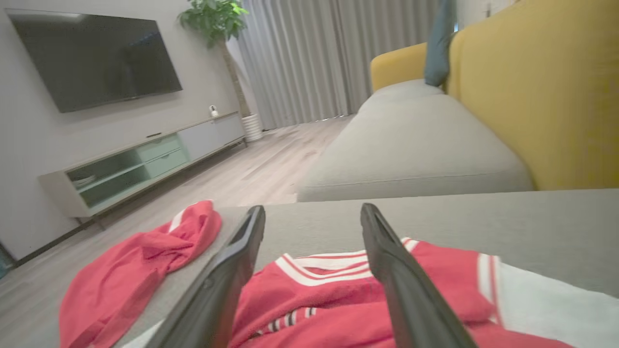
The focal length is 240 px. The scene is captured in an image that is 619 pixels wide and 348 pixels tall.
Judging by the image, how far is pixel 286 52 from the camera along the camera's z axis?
359.3cm

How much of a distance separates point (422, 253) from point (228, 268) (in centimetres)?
22.4

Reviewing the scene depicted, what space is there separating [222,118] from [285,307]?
300.1 centimetres

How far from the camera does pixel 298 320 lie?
207 mm

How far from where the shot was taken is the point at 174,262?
373 mm

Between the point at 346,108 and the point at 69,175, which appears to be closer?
the point at 69,175

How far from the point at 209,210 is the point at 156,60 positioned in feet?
9.31

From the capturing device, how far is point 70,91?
1.76 metres

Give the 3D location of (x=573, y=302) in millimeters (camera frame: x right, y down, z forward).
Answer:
(210, 87, 177)

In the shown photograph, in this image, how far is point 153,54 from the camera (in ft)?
7.93

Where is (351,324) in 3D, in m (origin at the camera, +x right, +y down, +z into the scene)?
(0.031, 0.098, 0.177)

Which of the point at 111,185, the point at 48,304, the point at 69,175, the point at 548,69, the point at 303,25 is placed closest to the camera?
the point at 548,69

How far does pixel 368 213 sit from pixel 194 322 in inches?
2.83

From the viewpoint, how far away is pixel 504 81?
2.124 feet

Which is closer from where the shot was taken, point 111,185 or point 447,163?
point 447,163

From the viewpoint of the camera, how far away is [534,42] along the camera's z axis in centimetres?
47.7

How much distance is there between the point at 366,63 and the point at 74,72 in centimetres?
317.4

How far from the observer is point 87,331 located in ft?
0.90

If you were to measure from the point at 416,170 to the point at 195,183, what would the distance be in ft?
7.19

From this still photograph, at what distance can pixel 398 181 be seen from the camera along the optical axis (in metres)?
0.56

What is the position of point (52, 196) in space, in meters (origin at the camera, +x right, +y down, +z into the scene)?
(-1.938, 0.022, 1.715)

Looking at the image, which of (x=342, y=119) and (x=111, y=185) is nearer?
(x=111, y=185)

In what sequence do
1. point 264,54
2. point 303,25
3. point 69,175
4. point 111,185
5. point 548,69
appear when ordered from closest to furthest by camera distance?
point 548,69 → point 69,175 → point 111,185 → point 303,25 → point 264,54
